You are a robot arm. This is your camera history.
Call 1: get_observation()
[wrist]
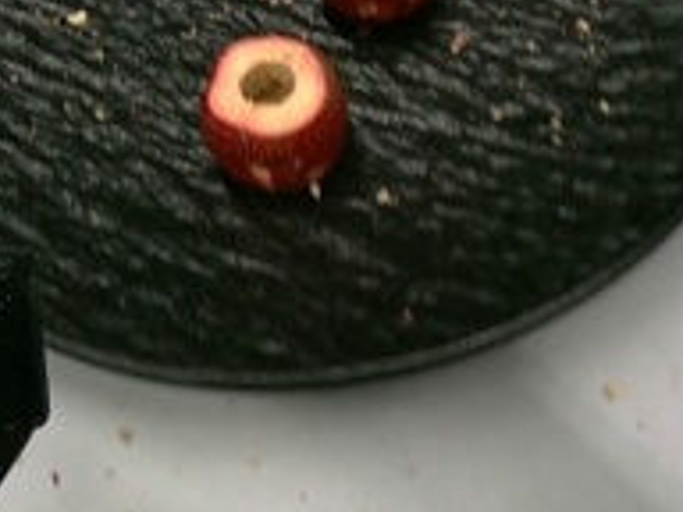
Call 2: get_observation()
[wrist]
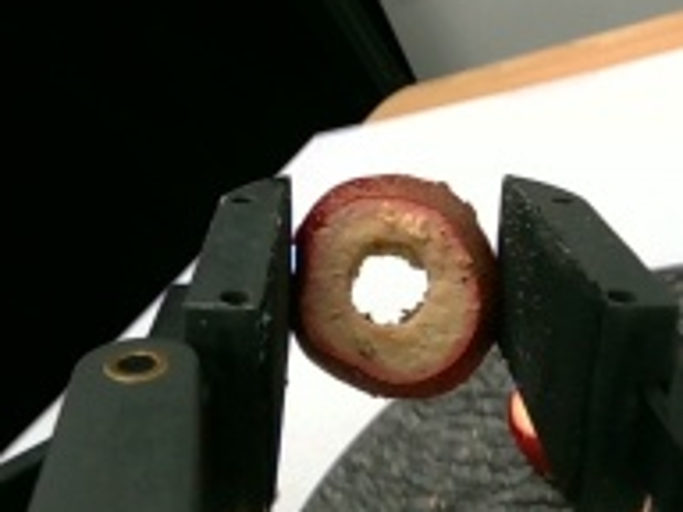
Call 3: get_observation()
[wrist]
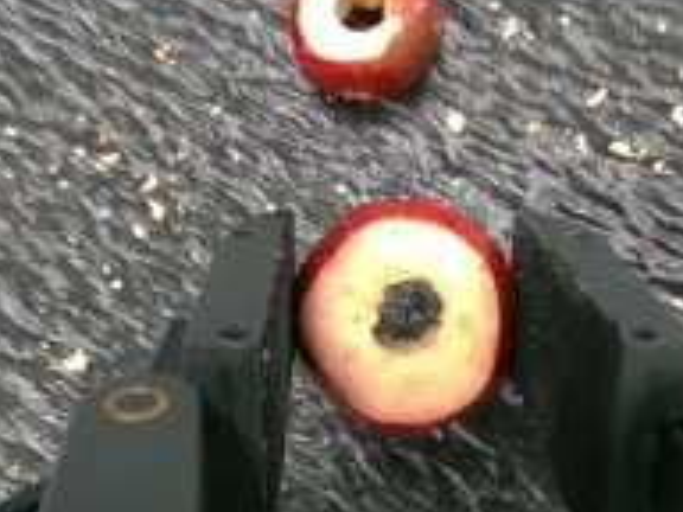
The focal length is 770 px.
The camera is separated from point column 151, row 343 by 15.8 centimeters.
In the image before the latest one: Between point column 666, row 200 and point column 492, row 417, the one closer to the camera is point column 492, row 417.
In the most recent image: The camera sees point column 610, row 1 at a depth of 14.4 centimeters.
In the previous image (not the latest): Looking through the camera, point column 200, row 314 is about 7.6 centimeters away.
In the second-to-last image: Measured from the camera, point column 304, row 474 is 30.3 centimeters away.
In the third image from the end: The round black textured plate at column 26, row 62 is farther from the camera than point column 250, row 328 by 4.2 centimeters.
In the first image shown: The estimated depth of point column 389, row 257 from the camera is 14.6 centimeters.
